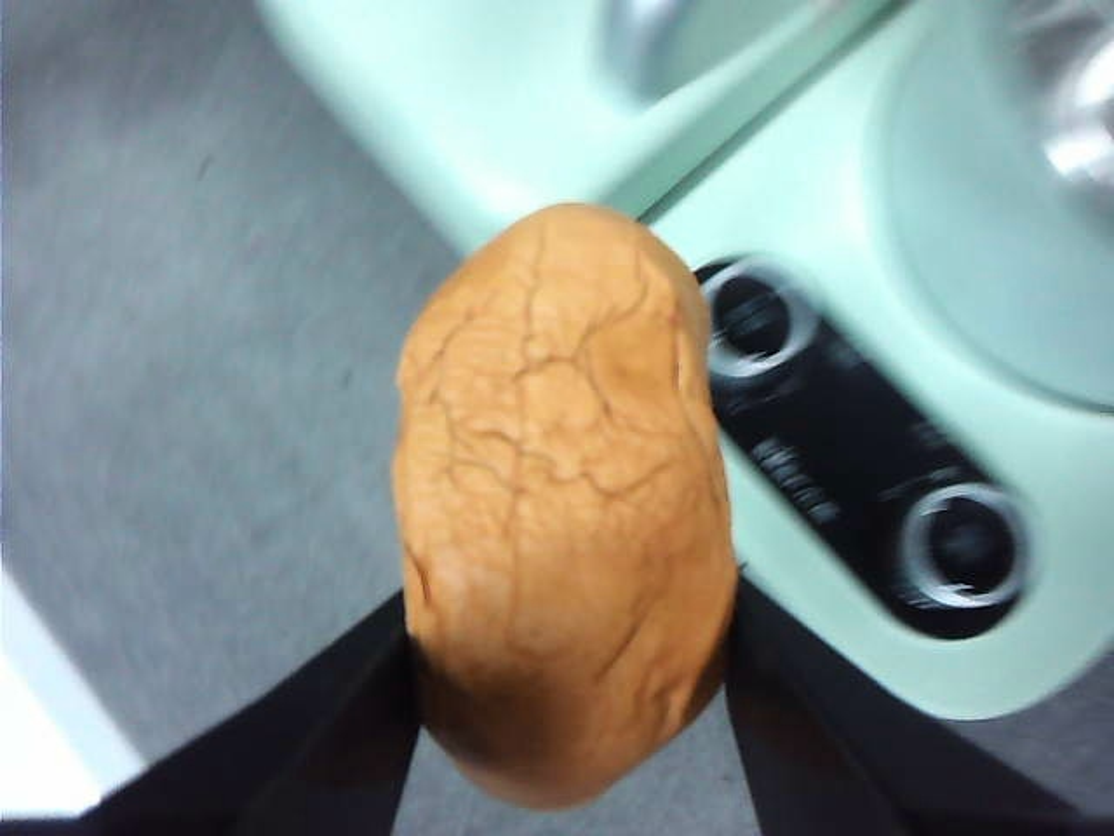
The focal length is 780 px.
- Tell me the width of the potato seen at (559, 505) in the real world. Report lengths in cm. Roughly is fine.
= 4
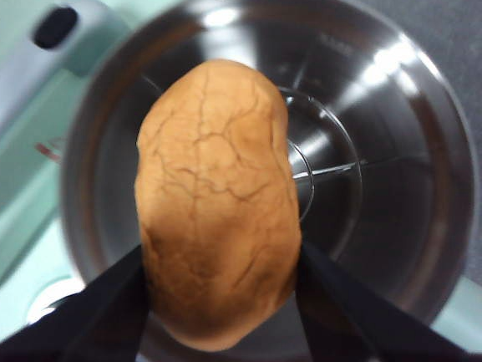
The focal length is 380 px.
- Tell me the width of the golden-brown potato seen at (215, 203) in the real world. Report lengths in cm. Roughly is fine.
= 5
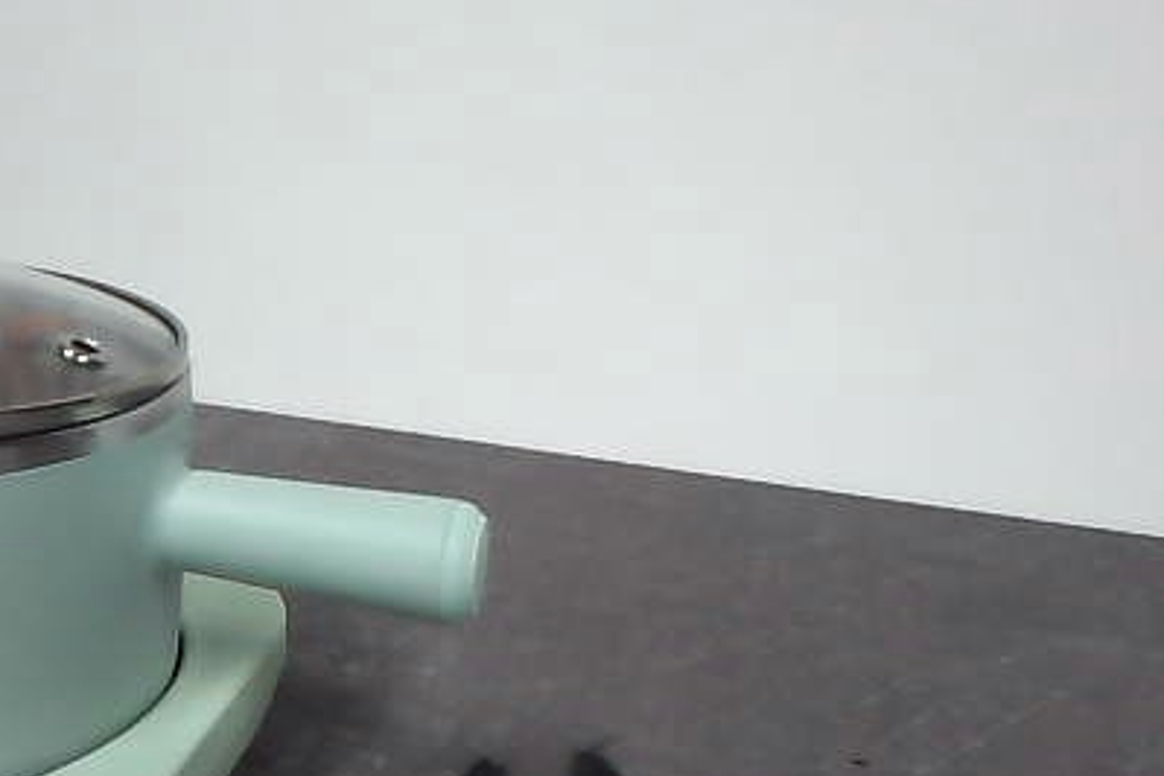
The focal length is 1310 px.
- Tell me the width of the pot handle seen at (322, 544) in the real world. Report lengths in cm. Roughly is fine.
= 3
